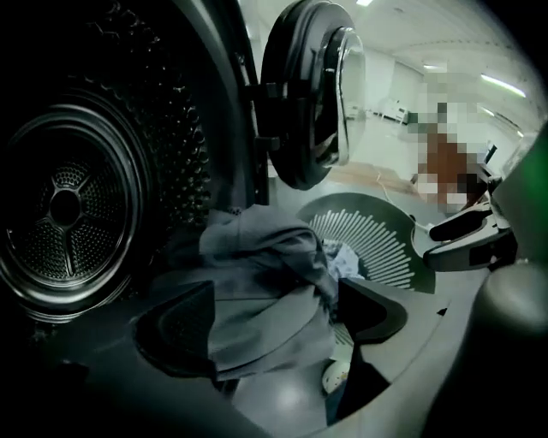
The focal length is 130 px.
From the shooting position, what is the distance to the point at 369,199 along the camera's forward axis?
0.902 ft

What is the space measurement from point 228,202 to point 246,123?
0.122 m

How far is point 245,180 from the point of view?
17.4 cm

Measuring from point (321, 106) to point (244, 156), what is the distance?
0.419 ft

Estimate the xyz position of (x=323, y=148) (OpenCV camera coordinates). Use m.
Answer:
(0.080, -0.123, 0.203)

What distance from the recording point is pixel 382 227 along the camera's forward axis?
300 millimetres

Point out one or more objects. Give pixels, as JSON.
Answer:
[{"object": "drum", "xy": [64, 204]}]

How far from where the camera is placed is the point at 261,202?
0.760 feet

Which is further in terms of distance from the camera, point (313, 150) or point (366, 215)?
point (366, 215)

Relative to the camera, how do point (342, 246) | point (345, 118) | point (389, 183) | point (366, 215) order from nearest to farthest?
point (345, 118) < point (366, 215) < point (342, 246) < point (389, 183)

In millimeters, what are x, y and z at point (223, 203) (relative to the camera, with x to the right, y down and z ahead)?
(-92, -26, 209)

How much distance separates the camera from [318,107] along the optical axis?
0.460 ft

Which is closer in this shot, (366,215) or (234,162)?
(234,162)

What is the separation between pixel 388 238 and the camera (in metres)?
0.295

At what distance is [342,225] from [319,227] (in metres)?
0.074

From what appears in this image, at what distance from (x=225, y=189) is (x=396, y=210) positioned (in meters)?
0.375

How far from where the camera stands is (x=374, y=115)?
3.183 meters

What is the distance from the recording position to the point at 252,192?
194 mm
